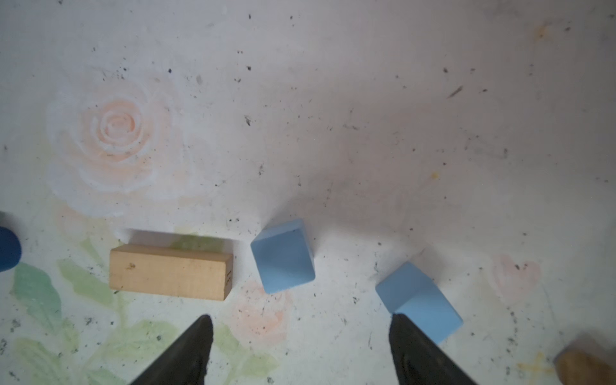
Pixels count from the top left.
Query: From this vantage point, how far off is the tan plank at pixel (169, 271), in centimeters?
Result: 13.7 centimeters.
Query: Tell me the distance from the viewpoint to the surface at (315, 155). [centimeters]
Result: 14.3 centimeters.
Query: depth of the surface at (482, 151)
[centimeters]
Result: 14.0 centimeters.
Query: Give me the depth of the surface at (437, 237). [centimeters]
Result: 14.6 centimeters.
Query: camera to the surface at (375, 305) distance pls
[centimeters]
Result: 15.1 centimeters.
